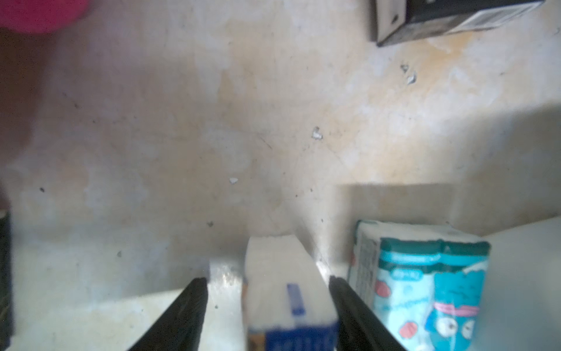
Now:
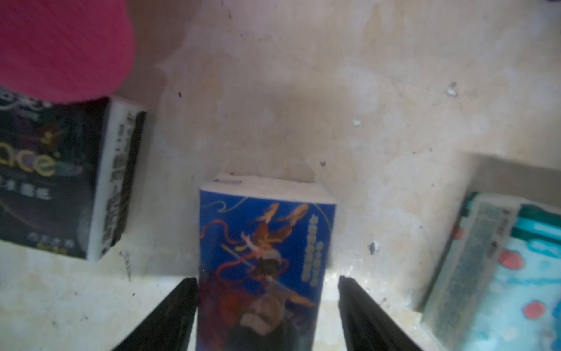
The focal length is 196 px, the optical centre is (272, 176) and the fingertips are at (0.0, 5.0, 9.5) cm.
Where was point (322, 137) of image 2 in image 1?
[203, 199]
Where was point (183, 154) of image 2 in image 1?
[62, 246]
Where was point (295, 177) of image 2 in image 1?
[186, 242]
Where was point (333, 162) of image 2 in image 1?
[220, 221]
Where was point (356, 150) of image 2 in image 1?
[239, 205]
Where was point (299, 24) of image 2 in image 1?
[151, 101]
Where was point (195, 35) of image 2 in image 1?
[44, 130]
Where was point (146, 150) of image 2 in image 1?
[19, 250]
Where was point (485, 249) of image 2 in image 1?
[367, 277]
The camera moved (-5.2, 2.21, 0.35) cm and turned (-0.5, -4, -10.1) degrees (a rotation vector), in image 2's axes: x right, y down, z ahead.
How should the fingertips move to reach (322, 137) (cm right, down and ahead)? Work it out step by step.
Match in image 1: (203, 199)
Lens distortion: small
Without the rotation = (203, 199) rotated by (0.5, 4, 10.1) degrees = (215, 186)
Parallax in x = 215 - 322 = -107 px
Pixels from centre = 215 - 272 = -57 px
Depth = (focal length × move right - pixels from centre × move ahead) / parallax = (196 × (-5.2) - (-57) × 0.35) / (-107) = (-1019.2 - (-19.95)) / (-107) = -999.25 / (-107) = 9.3 cm
Right of the camera = (x - centre x) × depth / focal length = (322 - 272) × 9.3 / 196 = 2.4 cm
Down from the camera = (y - centre y) × depth / focal length = (137 - 176) × 9.3 / 196 = -1.9 cm
From the fingertips = (right, down, depth) - fingertips = (2.4, -1.9, 9.3) - (0.0, 5.0, 9.5) = (2.4, -6.9, -0.2) cm
Between the fingers? no
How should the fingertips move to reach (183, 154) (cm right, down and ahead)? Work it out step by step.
Match in image 1: (62, 246)
Lens distortion: small
Without the rotation = (62, 246) rotated by (0.5, 4, 10.1) degrees = (82, 205)
Parallax in x = 82 - 183 = -101 px
Pixels from centre = 82 - 272 = -190 px
Depth = (focal length × move right - pixels from centre × move ahead) / parallax = (196 × (-5.2) - (-190) × 0.35) / (-101) = (-1019.2 - (-66.5)) / (-101) = -952.7 / (-101) = 9.4 cm
Right of the camera = (x - centre x) × depth / focal length = (183 - 272) × 9.4 / 196 = -4.3 cm
Down from the camera = (y - centre y) × depth / focal length = (154 - 176) × 9.4 / 196 = -1.1 cm
From the fingertips = (right, down, depth) - fingertips = (-4.3, -1.1, 9.4) - (0.0, 5.0, 9.5) = (-4.3, -6.1, -0.1) cm
Between the fingers? no
